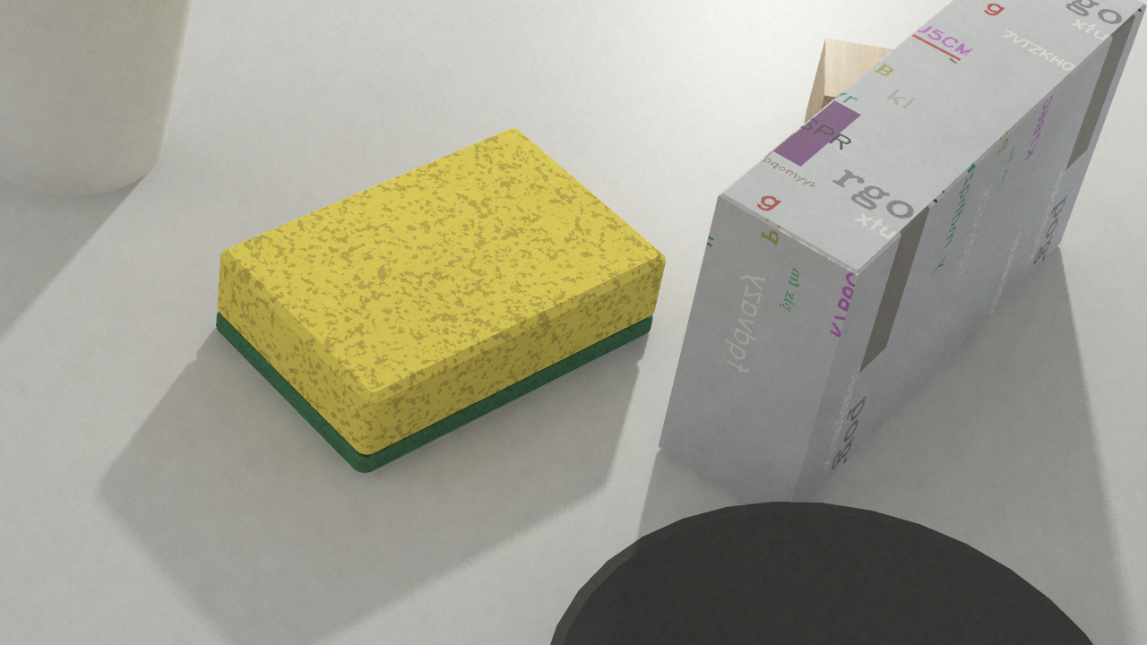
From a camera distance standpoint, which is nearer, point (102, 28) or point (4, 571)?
point (4, 571)

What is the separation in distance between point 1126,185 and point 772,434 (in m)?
0.20

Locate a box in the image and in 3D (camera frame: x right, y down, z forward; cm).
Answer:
(888, 236), at (7.8, -2.1, 62.4)

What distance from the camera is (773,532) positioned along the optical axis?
645 mm

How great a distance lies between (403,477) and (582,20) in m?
0.22

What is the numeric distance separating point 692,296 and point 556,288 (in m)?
0.06

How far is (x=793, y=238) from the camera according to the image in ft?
2.03

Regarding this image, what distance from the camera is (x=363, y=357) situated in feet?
2.15

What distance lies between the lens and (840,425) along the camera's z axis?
67.1cm

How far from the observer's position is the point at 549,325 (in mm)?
682

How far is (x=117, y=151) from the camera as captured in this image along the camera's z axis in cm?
72.2

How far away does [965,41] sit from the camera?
69.0 centimetres

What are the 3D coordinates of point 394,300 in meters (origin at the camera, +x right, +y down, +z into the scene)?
(-0.047, -0.006, 0.674)

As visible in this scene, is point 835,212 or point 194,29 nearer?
point 835,212

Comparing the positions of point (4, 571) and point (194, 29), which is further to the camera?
point (194, 29)

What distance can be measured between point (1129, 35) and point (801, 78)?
133 millimetres

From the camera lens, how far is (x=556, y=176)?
72.1cm

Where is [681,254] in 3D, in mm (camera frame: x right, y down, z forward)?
(32, -20, 749)
